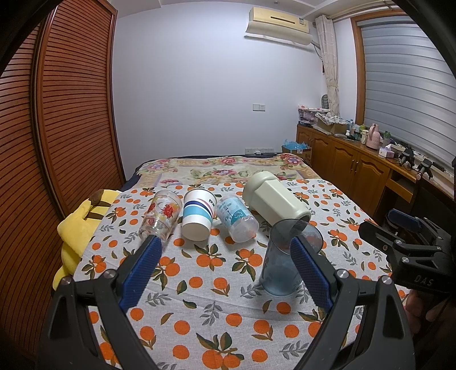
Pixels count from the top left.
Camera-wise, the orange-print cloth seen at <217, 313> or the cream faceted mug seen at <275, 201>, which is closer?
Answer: The orange-print cloth.
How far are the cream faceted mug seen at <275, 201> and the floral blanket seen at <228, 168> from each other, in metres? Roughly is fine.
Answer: 1.03 m.
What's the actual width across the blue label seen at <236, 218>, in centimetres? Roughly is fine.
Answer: 5 cm.
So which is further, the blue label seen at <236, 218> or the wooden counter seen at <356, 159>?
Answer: The wooden counter.
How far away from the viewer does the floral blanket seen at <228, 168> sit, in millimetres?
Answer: 1321 mm.
